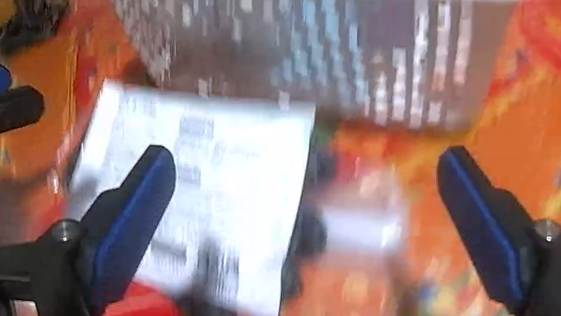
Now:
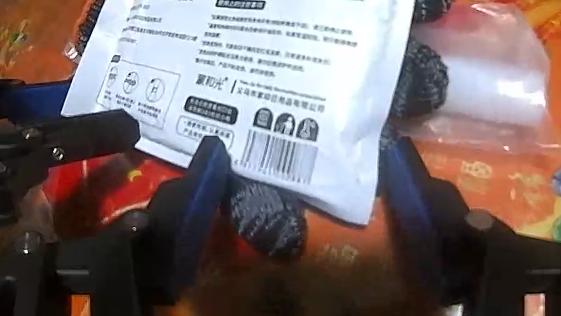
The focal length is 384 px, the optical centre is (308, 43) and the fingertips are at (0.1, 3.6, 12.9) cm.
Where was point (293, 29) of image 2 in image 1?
[220, 196]
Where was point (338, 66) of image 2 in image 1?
[251, 225]
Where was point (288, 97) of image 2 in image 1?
[218, 244]
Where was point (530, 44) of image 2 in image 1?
[400, 194]
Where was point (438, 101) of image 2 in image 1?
[321, 247]
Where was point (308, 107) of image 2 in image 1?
[231, 252]
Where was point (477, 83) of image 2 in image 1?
[354, 229]
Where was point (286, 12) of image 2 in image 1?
[216, 183]
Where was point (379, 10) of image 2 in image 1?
[279, 187]
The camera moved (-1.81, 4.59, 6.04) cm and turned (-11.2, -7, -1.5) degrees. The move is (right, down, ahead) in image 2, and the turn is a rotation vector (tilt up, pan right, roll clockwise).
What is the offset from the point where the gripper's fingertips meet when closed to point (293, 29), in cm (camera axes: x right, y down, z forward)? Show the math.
In image 1: (220, 196)
Lens distortion: too large to triangulate
Depth by eye ≈ 13.9 cm
Right of the camera = (x - centre x) × depth / focal length = (293 - 308) × 13.9 / 384 = -0.5 cm
Down from the camera = (y - centre y) × depth / focal length = (29 - 43) × 13.9 / 384 = -0.5 cm
Offset = (right, down, depth) - fingertips = (-0.5, -0.5, 13.9) - (0.1, 3.6, 12.9) = (-0.6, -4.1, 1.0) cm
Between the fingers? no
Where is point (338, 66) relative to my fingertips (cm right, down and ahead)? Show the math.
In image 1: (251, 225)
Lens distortion: too large to triangulate
Depth by eye ≈ 12.9 cm
Right of the camera = (x - centre x) × depth / focal length = (338 - 308) × 12.9 / 384 = 1.0 cm
Down from the camera = (y - centre y) × depth / focal length = (66 - 43) × 12.9 / 384 = 0.8 cm
Offset = (right, down, depth) - fingertips = (1.0, 0.8, 12.9) - (0.1, 3.6, 12.9) = (0.9, -2.8, 0.0) cm
Between the fingers? no
